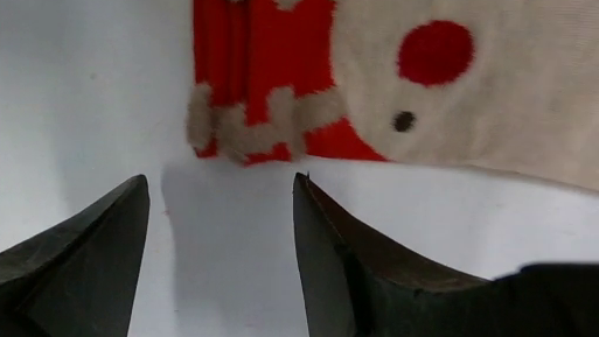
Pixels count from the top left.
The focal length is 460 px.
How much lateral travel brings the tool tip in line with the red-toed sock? Right: 4.5 cm.
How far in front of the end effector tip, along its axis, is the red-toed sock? About 2.3 cm.
